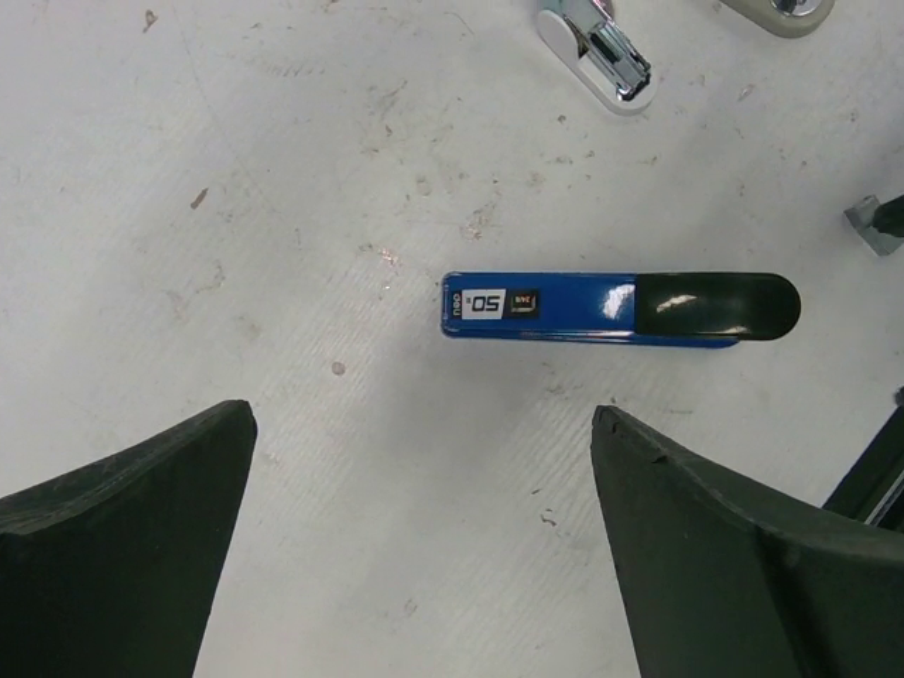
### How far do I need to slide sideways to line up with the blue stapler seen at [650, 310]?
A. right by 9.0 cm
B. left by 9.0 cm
A

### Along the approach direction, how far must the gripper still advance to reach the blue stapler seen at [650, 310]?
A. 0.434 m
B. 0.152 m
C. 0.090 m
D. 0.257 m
C

